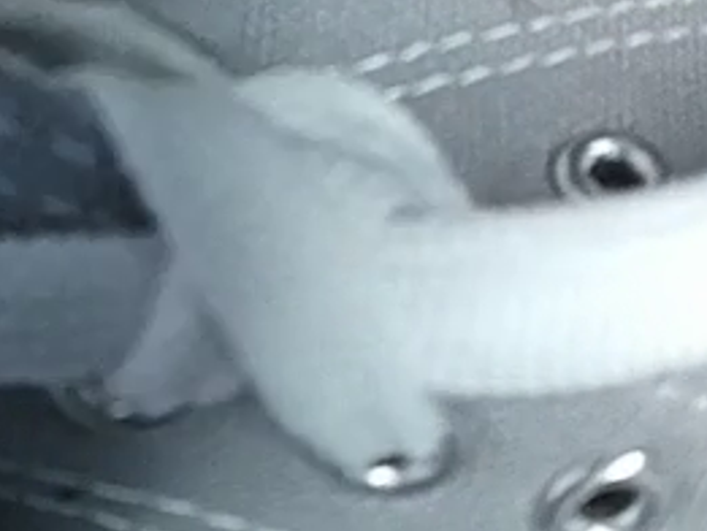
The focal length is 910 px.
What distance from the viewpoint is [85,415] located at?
5.1 cm

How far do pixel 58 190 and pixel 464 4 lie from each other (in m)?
0.028

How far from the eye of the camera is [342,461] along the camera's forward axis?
0.052 meters

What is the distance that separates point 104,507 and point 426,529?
0.067ft

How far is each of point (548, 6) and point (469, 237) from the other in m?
0.019

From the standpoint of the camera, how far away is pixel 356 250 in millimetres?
47

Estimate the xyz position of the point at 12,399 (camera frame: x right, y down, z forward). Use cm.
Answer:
(-2.0, 0.8, 5.0)

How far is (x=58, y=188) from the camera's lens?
4.8 cm

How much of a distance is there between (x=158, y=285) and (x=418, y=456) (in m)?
0.018

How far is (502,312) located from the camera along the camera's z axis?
4.9cm

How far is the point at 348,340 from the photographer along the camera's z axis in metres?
0.048

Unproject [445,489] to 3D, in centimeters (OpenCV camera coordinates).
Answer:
(0.6, 1.3, 5.4)

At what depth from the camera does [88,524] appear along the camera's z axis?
0.054 meters

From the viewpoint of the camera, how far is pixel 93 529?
5.4 cm

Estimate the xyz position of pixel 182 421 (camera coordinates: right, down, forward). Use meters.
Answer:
(-0.010, 0.009, 0.051)

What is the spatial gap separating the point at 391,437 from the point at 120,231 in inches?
0.75

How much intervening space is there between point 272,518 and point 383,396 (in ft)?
0.038

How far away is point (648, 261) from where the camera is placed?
5.0 centimetres
